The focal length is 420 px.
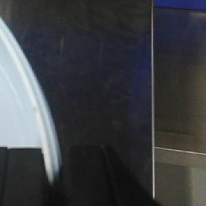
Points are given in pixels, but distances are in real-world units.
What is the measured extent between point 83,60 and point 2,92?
285 mm

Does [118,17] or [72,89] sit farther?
[118,17]

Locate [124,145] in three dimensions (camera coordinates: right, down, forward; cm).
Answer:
(1.8, 3.6, 36.7)

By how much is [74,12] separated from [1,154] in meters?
0.376

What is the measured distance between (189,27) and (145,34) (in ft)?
2.190

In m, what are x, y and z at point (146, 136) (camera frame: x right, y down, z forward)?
(0.038, 0.029, 0.374)

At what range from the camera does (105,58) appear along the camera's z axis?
0.426 m

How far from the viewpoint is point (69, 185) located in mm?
97

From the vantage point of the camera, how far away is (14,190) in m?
0.095

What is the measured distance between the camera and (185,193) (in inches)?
48.55

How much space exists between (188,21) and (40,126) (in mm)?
1037

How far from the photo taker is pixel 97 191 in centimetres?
9.6

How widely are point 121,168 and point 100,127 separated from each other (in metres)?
0.271

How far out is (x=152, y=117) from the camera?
0.384 metres

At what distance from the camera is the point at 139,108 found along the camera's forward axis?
0.391m

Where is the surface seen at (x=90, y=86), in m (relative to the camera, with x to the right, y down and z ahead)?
(-0.012, -0.016, 0.403)

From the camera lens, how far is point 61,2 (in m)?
0.473

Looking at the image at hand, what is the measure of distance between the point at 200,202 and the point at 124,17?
0.871m

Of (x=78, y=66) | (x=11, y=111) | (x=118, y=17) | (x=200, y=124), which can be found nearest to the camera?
(x=11, y=111)

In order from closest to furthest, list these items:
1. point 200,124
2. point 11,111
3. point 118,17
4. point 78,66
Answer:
point 11,111 < point 78,66 < point 118,17 < point 200,124

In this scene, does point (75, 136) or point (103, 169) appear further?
point (75, 136)

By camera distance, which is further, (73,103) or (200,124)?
(200,124)

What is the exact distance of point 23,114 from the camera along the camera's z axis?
0.439ft
